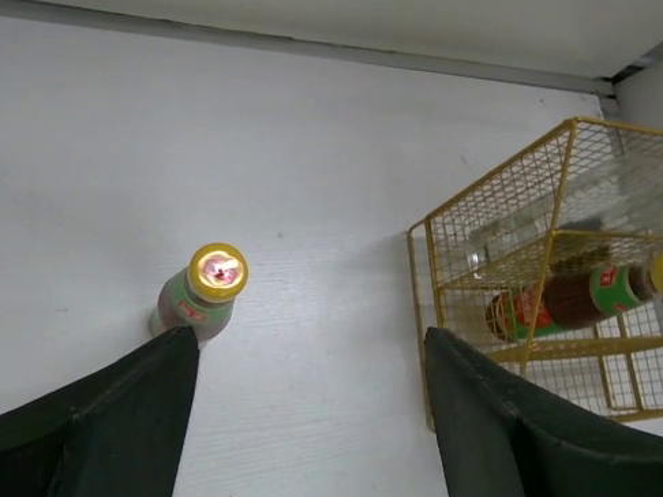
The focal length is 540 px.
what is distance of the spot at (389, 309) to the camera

54.7 cm.

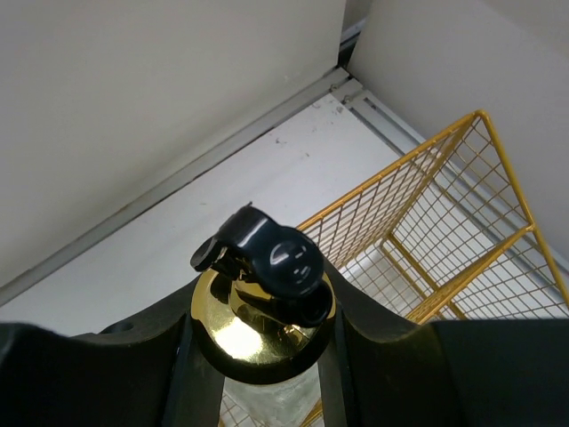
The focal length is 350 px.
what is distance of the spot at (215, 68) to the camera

39.0 cm.

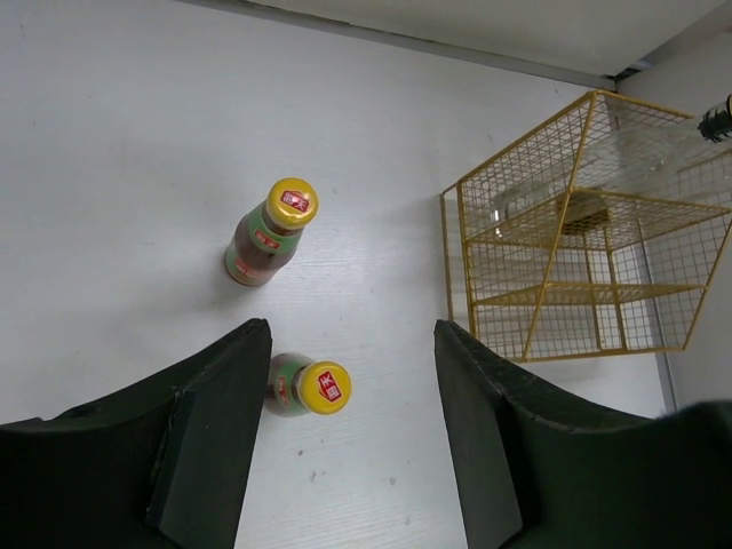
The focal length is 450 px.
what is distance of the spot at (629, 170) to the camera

40.2 cm.

